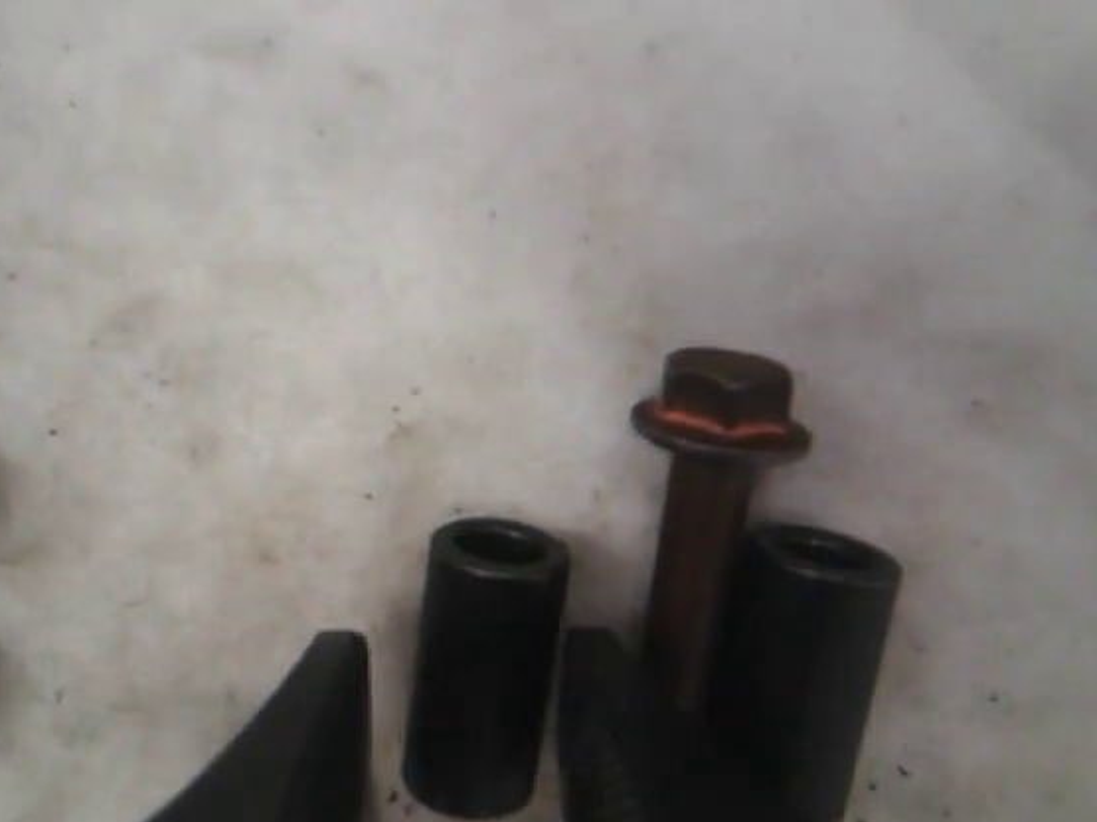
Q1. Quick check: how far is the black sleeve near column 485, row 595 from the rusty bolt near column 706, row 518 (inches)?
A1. 1.1 in or so.

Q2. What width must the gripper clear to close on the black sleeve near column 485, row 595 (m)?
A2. 0.017 m, roughly.

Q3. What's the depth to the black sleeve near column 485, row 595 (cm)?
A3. The black sleeve near column 485, row 595 sits about 11.3 cm away.

